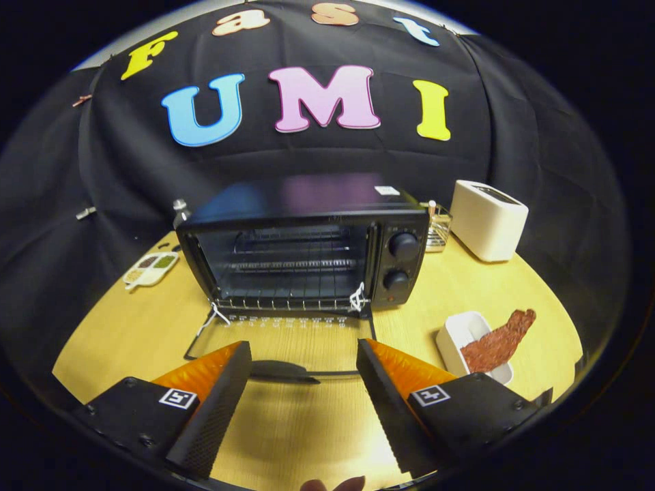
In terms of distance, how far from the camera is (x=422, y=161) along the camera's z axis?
723 millimetres

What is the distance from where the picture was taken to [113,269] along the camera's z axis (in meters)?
0.62

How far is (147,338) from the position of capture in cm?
26.3

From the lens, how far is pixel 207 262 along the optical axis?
0.30m

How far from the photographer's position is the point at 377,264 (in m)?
0.28

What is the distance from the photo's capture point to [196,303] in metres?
0.35

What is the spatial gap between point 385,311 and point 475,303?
0.586 ft

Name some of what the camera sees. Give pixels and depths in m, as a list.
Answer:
- small white tray [151, 269]: 0.429 m
- small white dish [460, 331]: 0.258 m
- door handle [282, 372]: 0.227 m
- black toaster oven [302, 249]: 0.431 m
- white toaster [486, 219]: 0.411 m
- wooden table [132, 341]: 0.250 m

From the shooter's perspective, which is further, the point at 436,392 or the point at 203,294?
the point at 203,294

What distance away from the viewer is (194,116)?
538 millimetres

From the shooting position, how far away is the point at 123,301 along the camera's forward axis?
337 millimetres

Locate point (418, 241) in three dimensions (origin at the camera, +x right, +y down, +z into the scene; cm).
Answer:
(11.3, -0.7, 26.2)

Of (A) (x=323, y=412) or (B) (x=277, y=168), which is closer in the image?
(A) (x=323, y=412)

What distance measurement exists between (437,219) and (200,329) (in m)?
0.54

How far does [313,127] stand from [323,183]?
429 mm

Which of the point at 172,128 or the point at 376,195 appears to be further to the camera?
the point at 172,128

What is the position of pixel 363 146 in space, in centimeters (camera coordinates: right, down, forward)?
(12.8, -38.2, 67.8)

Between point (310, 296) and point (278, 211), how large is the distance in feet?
0.51
